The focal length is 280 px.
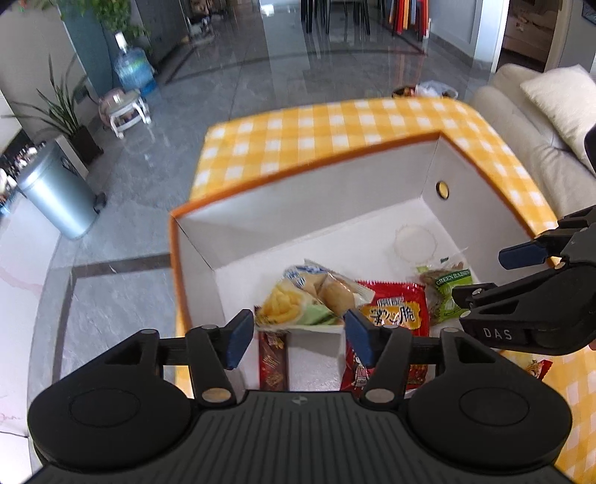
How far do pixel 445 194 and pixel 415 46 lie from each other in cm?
234.2

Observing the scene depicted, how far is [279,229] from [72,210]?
1.060 meters

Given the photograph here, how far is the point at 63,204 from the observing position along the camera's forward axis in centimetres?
79.5

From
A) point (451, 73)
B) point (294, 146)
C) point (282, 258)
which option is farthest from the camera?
point (451, 73)

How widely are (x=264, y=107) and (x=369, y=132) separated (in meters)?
1.019

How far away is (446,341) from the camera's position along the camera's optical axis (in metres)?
0.083

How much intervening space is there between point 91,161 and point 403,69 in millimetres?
2020

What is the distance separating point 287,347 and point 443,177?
0.252 meters

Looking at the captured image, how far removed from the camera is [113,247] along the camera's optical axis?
2.835ft

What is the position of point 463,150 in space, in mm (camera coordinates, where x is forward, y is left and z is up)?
(232, -165, 99)

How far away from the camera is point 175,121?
4.241 feet

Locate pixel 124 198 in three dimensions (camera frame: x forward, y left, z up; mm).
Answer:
(1001, 745, 215)

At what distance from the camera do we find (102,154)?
49.29 inches

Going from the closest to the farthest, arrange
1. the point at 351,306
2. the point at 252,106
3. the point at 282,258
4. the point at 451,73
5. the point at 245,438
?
the point at 245,438
the point at 351,306
the point at 282,258
the point at 252,106
the point at 451,73

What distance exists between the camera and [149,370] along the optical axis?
0.066 meters

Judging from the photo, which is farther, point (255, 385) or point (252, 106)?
point (252, 106)

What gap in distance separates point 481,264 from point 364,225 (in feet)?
0.486

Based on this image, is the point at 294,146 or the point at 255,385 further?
the point at 294,146

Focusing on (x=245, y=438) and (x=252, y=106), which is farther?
(x=252, y=106)

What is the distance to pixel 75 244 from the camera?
0.907m

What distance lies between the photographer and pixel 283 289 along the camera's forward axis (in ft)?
0.751

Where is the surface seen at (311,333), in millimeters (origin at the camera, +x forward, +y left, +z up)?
(268, -12, -84)

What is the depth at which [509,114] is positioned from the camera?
1.676ft
